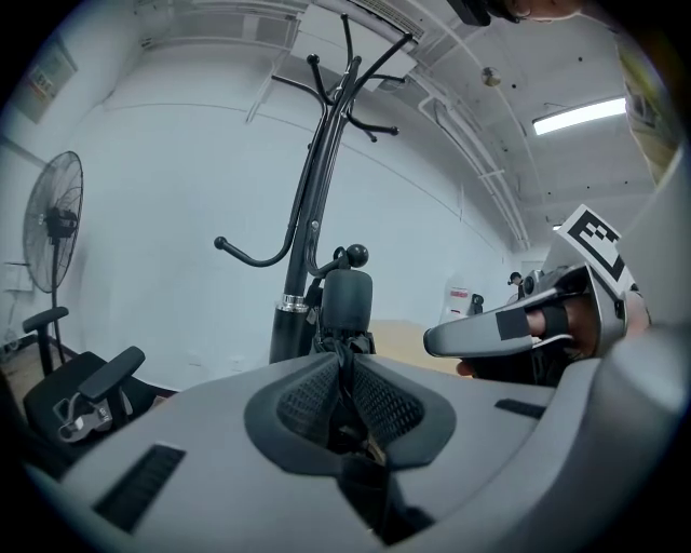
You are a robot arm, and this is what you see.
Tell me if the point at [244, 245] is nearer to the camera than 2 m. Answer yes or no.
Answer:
Yes.
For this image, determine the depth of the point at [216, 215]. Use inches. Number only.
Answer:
35.6
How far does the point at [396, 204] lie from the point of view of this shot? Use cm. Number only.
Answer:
165.6
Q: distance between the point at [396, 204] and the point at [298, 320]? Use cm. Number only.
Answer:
174.9
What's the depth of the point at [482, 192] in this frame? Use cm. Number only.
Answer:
272.5
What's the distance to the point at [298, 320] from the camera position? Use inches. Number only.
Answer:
9.7
